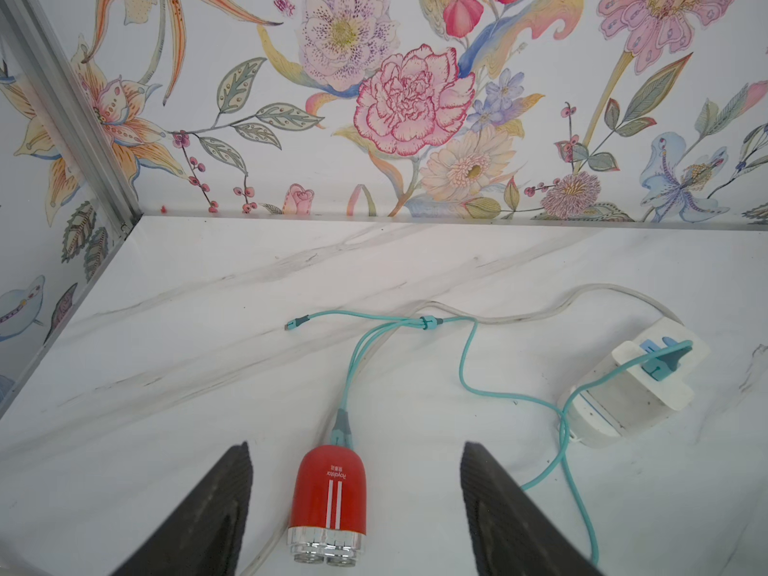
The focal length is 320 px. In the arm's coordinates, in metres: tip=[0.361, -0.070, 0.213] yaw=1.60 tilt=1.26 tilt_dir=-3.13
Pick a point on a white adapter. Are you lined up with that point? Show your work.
White adapter: pixel (636, 401)
Where the gripper would land, going straight down: (344, 557)
Error right in the picture ≈ 0.230 m
Error up in the picture ≈ 0.087 m
Picture right, in the arm's axes = (cos(yaw), sin(yaw)) = (cos(1.60), sin(1.60)) = (-0.029, 1.000)
Picture up, in the arm's axes = (-sin(yaw), cos(yaw)) = (-1.000, -0.029)
Move = error right × picture right + error up × picture up = 0.230 × (-0.029, 1.000) + 0.087 × (-1.000, -0.029) = (-0.094, 0.227) m
New position = tip + move = (0.361, -0.070) + (-0.094, 0.227) = (0.267, 0.157) m
Length of the move = √((-0.094)² + 0.227²) = 0.246 m
Lined up (within 0.02 m)? 0.246 ≥ 0.02, so no
